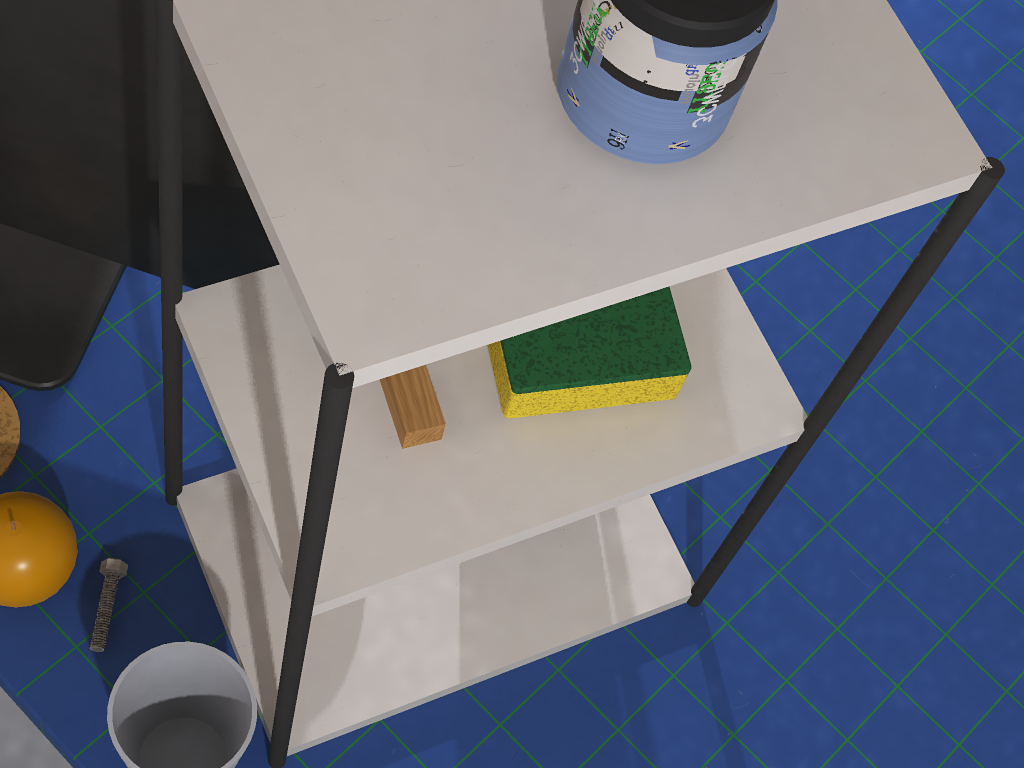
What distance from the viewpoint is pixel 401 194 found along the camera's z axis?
2.505 feet

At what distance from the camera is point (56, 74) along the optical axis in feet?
3.589

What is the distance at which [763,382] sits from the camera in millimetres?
1062

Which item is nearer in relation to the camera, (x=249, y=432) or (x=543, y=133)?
(x=543, y=133)

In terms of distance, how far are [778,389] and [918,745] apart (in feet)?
1.160

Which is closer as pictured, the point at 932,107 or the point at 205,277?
the point at 932,107

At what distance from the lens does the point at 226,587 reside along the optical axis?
48.53 inches

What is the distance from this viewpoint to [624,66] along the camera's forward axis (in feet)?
2.412

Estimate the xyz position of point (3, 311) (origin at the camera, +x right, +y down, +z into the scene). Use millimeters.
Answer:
(-364, -52, 1307)

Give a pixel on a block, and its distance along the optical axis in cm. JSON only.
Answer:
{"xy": [414, 407], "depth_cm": 99.6}

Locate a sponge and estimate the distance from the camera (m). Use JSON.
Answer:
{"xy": [594, 359], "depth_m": 1.007}

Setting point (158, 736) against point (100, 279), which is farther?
point (100, 279)

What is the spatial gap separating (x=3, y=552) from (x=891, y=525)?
63.4 cm

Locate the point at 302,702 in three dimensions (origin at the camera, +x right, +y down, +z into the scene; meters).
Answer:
(-0.138, 0.210, 1.204)

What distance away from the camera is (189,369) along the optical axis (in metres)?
1.320

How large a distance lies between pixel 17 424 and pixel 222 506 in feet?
0.515

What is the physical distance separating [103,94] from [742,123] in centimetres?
45.6

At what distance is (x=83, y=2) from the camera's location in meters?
1.026

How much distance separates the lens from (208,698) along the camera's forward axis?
3.833 ft
